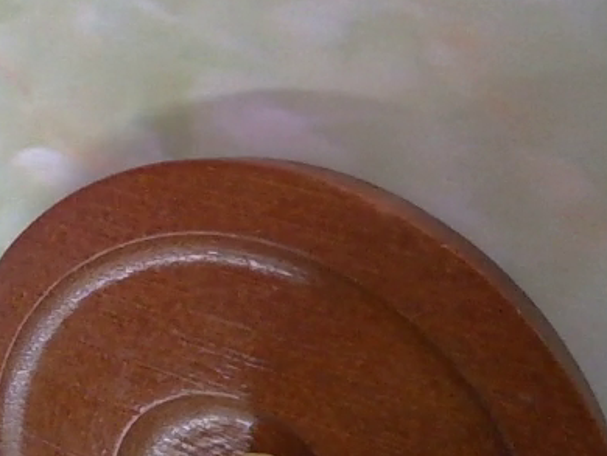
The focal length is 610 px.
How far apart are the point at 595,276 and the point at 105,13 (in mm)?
81

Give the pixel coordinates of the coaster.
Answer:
[354,341]

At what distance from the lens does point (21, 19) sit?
4.01 inches

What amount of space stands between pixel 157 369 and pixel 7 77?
59 mm

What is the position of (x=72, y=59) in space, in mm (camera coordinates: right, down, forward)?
(-39, -28, 99)

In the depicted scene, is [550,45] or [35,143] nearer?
[550,45]

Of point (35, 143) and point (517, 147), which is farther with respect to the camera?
point (35, 143)

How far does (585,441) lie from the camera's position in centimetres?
7.3

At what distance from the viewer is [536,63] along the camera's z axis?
7.7 centimetres

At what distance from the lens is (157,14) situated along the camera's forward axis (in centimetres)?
9.3

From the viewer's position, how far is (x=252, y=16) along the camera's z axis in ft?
0.289

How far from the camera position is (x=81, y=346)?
0.097m

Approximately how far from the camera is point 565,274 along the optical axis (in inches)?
3.10

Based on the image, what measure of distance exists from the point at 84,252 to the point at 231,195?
2.8 cm

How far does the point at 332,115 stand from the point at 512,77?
2.3 centimetres

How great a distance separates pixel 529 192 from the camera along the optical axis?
0.259 feet

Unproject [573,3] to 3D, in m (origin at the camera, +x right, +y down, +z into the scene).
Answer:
(0.031, -0.026, 0.075)
